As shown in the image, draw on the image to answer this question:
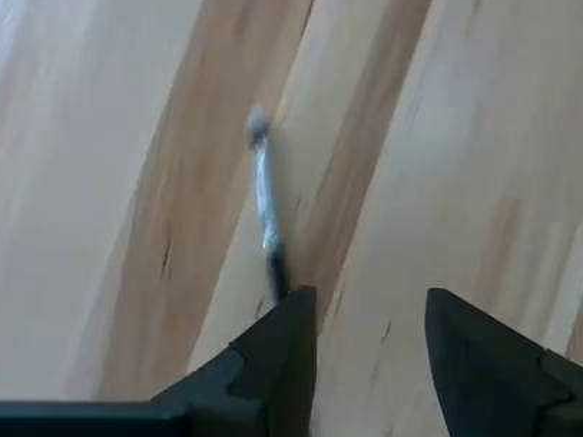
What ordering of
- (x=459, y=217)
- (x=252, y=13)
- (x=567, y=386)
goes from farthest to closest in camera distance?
(x=252, y=13) > (x=459, y=217) > (x=567, y=386)

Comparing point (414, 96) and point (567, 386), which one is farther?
point (414, 96)

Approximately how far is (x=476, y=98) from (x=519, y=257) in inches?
2.50

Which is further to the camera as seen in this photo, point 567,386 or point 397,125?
point 397,125

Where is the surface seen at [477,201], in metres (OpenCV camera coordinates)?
(0.071, -0.007, 0.171)

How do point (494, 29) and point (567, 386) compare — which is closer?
point (567, 386)

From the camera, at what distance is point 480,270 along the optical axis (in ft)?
0.553

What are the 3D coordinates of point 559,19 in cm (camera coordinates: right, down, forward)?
(10.5, -7.8, 17.3)

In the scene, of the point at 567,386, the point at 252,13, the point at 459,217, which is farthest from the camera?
the point at 252,13

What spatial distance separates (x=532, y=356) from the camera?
0.227ft

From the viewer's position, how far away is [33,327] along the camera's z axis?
0.634 ft

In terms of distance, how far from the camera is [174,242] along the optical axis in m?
0.188

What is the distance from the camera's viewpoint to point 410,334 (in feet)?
0.558

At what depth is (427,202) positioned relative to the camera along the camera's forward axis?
0.572 feet

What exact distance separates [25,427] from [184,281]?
152 mm

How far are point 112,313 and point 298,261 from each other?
0.251ft

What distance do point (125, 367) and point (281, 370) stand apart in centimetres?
14.1

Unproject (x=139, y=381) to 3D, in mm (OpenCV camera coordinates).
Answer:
(-58, 63, 184)

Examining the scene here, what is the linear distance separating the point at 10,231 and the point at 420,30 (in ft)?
0.603

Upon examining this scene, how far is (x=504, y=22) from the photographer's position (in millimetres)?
177

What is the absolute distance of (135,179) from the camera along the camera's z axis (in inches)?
7.61

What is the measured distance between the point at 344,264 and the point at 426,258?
0.102ft

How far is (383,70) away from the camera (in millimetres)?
182
